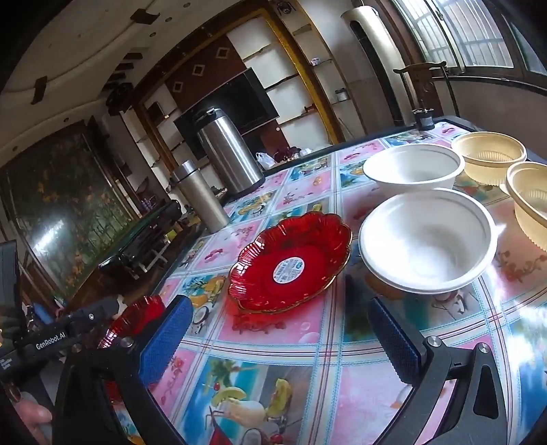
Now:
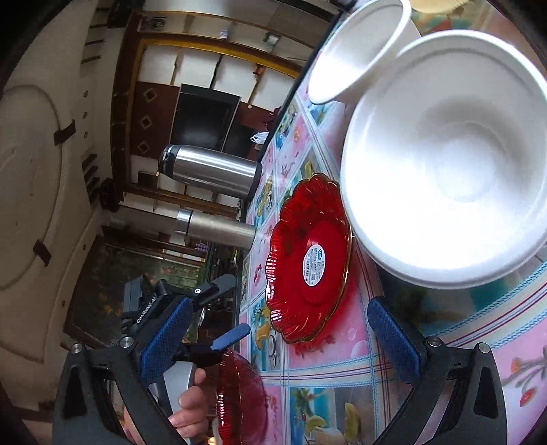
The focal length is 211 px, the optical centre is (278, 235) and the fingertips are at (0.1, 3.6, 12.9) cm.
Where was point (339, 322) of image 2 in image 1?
[295, 315]
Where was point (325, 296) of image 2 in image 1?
[291, 293]
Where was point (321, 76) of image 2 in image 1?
[376, 162]
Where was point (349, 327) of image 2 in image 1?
[305, 321]
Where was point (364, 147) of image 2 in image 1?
[383, 220]
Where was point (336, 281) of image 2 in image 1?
[310, 286]
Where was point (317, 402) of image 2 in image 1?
[243, 374]
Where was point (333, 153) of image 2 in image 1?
[345, 212]
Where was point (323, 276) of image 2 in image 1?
[295, 280]
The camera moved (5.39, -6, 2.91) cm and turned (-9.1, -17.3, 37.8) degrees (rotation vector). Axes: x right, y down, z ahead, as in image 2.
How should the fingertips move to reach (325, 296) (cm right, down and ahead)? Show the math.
In image 1: (291, 293)
Lens distortion: small
Corrected for the turn = (291, 293) rotated by (9.1, 17.3, -37.8) degrees = (378, 221)
Disparity in y = 221 - 296 = -75 px
Pixels from centre = 221 - 235 = -14 px
Depth = (focal length * move down - pixels from centre * move ahead) / disparity = (211 * (-6) - (-14) * 2.91) / (-75) = (-1266 - (-40.74)) / (-75) = -1225.26 / (-75) = 16.3 cm
Right of the camera: about 3.8 cm
Down from the camera: about 5.0 cm
From the fingertips = (right, down, depth) - fingertips = (3.8, 5.0, 16.3) - (0.1, 3.6, 12.9) = (3.7, 1.4, 3.4) cm
Between the fingers? no
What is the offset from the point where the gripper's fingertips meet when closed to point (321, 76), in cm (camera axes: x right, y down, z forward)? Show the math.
In image 1: (376, 162)
Lens distortion: too large to triangulate
Depth by eye: about 18.5 cm
Right of the camera: about 4.8 cm
Down from the camera: about -18.0 cm
From the fingertips = (right, down, depth) - fingertips = (4.8, -18.0, 18.5) - (0.1, 3.6, 12.9) = (4.7, -21.6, 5.6) cm
Between the fingers? no
